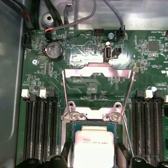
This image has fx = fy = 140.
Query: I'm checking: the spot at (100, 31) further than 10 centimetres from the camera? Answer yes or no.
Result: Yes.
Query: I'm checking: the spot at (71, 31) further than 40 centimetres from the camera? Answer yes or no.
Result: No.
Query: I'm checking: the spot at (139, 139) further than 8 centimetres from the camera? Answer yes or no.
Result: Yes.
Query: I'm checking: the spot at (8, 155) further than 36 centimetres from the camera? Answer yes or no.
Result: No.
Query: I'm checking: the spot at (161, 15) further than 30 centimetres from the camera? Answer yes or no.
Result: No.
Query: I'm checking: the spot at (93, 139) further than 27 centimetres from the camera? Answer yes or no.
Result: No.
